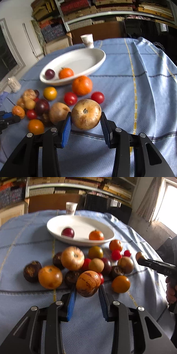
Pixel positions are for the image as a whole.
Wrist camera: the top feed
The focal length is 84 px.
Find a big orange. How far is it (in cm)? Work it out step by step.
Pixel: (82, 85)
Edge pixels: (72, 89), (92, 82)
Size in pixels = sqrt((92 - 72)^2 + (89 - 82)^2) = 21 px
Physical size ≈ 4.8 cm
Depth = focal length * physical size / size in pixels = 84 * 4.8 / 21 = 19.2 cm
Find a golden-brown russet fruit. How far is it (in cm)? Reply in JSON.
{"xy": [86, 114], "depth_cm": 10.5}
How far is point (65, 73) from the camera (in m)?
0.217
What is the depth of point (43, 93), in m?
0.203
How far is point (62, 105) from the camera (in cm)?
15.0
